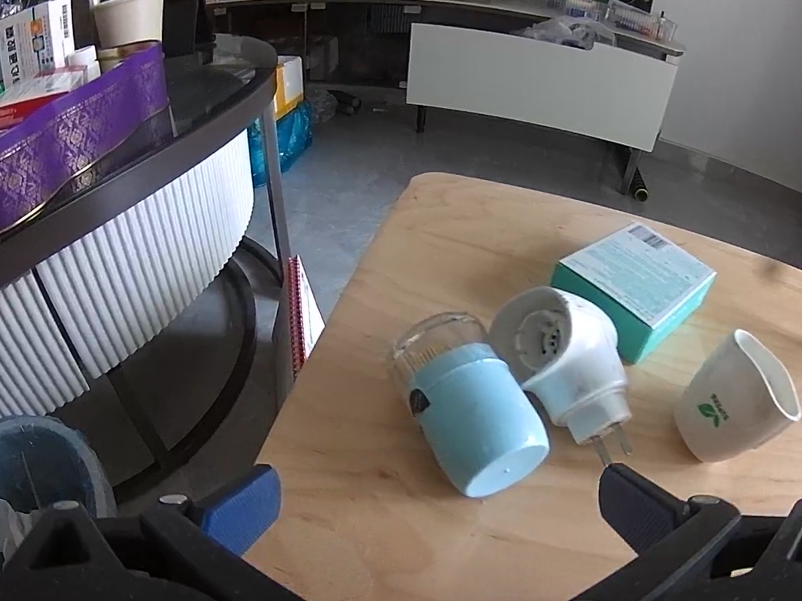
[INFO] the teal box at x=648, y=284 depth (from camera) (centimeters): 27.1
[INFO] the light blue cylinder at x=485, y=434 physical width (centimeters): 4.2
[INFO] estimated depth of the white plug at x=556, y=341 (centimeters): 20.6
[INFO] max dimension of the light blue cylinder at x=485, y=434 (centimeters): 6.1
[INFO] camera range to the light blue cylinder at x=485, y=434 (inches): 7.1
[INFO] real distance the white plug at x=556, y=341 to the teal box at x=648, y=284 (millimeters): 103
